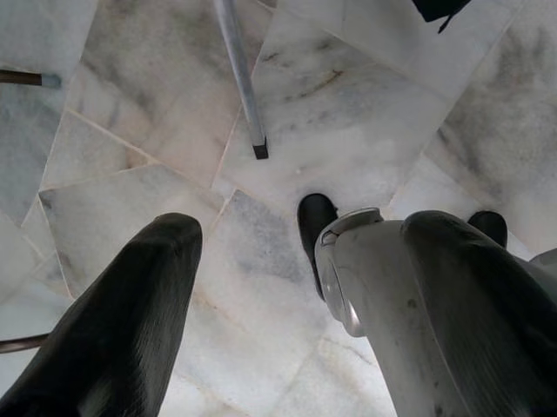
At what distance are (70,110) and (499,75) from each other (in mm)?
756

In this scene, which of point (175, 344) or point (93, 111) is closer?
point (175, 344)

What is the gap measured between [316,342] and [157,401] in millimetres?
600

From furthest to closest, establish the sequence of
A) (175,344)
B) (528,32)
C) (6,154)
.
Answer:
(6,154) > (528,32) > (175,344)

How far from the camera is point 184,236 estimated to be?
8.8 cm

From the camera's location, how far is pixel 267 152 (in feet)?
2.01

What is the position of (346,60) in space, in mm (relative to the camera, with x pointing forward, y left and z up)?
(604, -111, 256)

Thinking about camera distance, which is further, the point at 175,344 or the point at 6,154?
the point at 6,154

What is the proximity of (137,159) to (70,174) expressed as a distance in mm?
134

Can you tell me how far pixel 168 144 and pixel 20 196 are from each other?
11.91 inches

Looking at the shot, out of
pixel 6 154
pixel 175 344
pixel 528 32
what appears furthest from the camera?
pixel 6 154

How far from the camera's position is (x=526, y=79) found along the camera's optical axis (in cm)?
59.2

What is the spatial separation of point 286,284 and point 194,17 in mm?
497

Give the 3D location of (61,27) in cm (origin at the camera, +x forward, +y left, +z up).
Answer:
(63.3, 39.8, 32.9)

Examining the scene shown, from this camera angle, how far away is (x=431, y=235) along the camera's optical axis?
3.50 inches

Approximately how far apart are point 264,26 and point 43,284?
625 millimetres

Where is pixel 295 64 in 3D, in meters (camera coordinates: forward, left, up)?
(0.609, -0.023, 0.250)

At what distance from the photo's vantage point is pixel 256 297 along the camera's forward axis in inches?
25.04

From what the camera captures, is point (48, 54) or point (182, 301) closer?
point (182, 301)

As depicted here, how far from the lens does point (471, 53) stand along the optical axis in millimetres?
594

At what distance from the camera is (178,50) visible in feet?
2.03

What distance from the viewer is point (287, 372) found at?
25.23 inches

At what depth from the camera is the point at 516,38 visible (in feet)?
1.94
